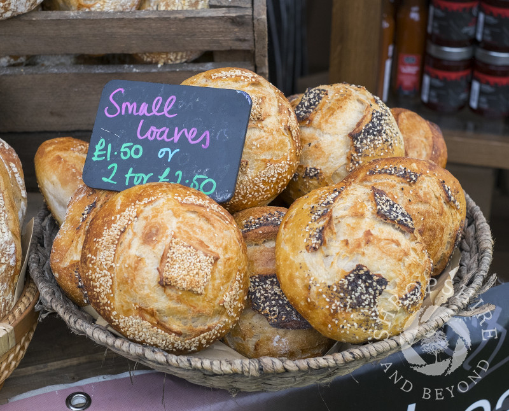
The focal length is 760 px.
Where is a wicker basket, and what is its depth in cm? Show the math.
Pixel: (267, 367)
Edges: (48, 310), (493, 281)
Span in the image = √((493 - 48)² + (310 - 281)²) = 446 px
Real span ≈ 35.6 cm
Distance from the camera = focal length · real span / span in the image = 760 · 35.6 / 446 = 60.7 cm
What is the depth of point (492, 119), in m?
1.135
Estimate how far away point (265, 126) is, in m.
0.704
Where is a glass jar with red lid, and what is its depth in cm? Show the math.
Pixel: (446, 77)
Edges: (441, 111), (451, 47)
Span in the image = √((451 - 441)² + (111 - 47)²) = 65 px
Real span ≈ 9.4 cm
Distance from the camera = focal length · real span / span in the image = 760 · 9.4 / 65 = 109.9 cm
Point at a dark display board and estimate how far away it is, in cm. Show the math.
Pixel: (168, 137)
Edges: (90, 140), (244, 135)
Span in the image = √((244 - 90)² + (140 - 135)²) = 154 px
Real span ≈ 14.1 cm
Distance from the camera = focal length · real span / span in the image = 760 · 14.1 / 154 = 69.6 cm
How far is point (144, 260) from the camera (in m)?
0.598
